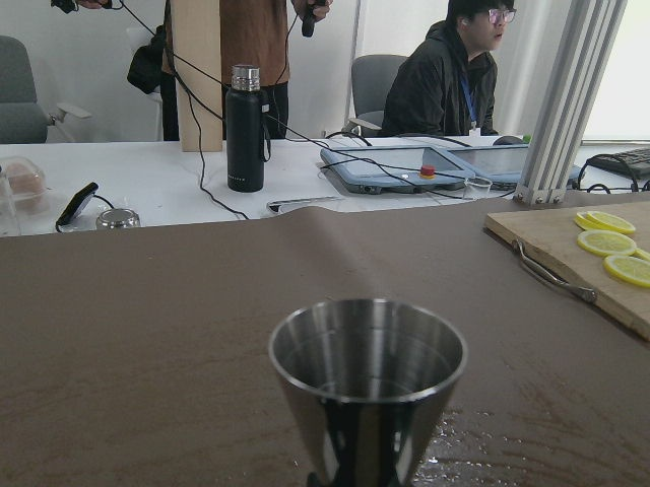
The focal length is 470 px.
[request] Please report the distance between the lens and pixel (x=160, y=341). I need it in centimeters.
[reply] 36.2 cm.
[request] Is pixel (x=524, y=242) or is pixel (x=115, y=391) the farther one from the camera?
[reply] Pixel (x=524, y=242).
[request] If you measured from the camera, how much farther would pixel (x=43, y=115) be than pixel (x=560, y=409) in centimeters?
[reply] 153.9 cm.
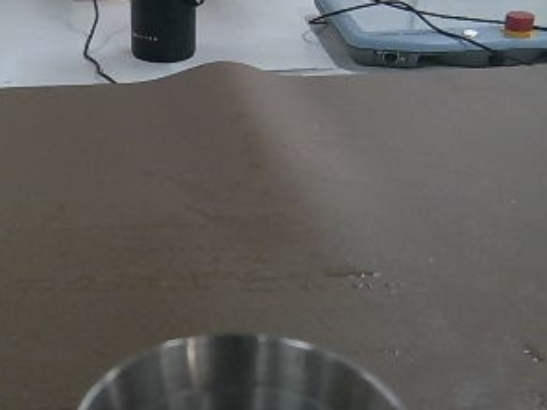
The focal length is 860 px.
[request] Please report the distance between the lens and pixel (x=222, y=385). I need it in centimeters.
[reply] 14.0 cm.
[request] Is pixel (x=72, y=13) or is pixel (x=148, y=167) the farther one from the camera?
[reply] Pixel (x=72, y=13).
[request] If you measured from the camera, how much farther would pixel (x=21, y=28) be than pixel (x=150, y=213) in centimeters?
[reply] 58.5 cm.
